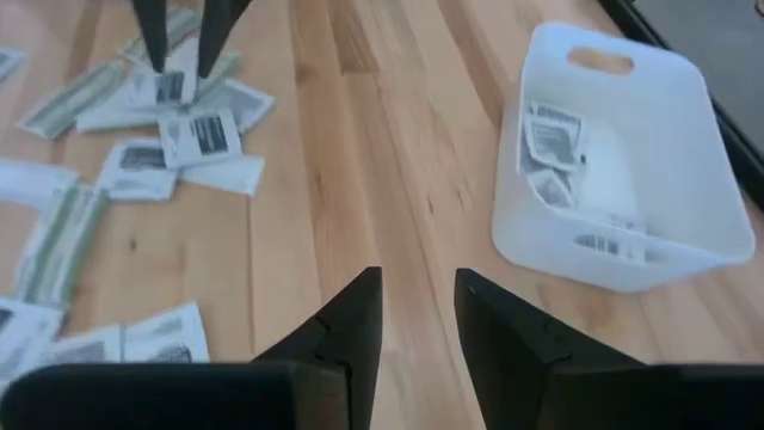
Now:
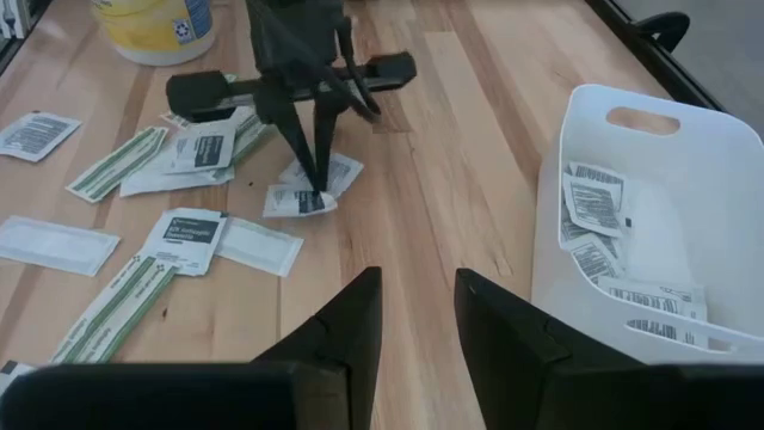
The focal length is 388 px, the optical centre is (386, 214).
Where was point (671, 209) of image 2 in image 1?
[623, 148]
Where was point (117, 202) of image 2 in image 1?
[74, 138]
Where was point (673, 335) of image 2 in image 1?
[616, 250]
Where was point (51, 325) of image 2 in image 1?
[14, 258]
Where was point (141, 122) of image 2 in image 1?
[94, 57]
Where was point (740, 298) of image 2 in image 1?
[675, 222]
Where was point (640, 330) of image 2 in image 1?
[587, 247]
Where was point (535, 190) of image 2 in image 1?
[498, 130]
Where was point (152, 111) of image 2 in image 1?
[106, 45]
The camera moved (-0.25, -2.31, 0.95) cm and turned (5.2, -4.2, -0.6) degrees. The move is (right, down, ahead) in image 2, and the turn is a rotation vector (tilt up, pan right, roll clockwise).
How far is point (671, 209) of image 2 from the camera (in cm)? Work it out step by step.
In image 1: (623, 148)
Lens distortion: small
Corrected for the turn = (623, 148) rotated by (-5.2, 4.2, 0.6) degrees = (661, 184)
Disparity in y = 184 - 209 = -25 px
Pixels from centre = 184 - 214 = -30 px
Depth = (focal length · move down - pixels from centre · move ahead) / disparity = (388 · (-2.31) - (-30) · 0.95) / (-25) = (-896.28 - (-28.5)) / (-25) = -867.78 / (-25) = 34.7 cm
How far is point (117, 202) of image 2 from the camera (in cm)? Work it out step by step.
In image 1: (74, 138)
Lens distortion: small
Corrected for the turn = (74, 138) rotated by (-5.2, 4.2, 0.6) degrees = (123, 174)
Disparity in y = 174 - 202 = -28 px
Pixels from centre = 174 - 214 = -40 px
Depth = (focal length · move down - pixels from centre · move ahead) / disparity = (388 · (-2.31) - (-40) · 0.95) / (-28) = (-896.28 - (-38)) / (-28) = -858.28 / (-28) = 30.7 cm
